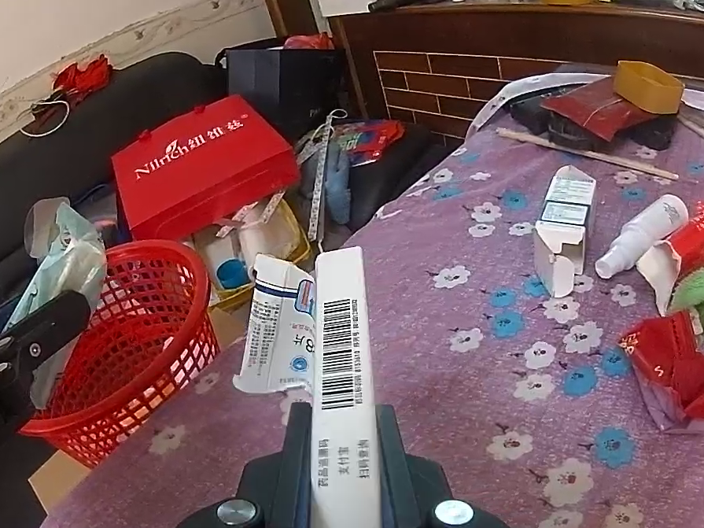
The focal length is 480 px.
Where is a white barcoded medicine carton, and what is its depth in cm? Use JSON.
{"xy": [344, 419], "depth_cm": 10.5}
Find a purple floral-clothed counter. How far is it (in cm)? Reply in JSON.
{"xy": [658, 494], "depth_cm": 17.1}
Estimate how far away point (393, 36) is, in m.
1.048
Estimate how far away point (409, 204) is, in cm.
40.2
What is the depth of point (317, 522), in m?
0.087
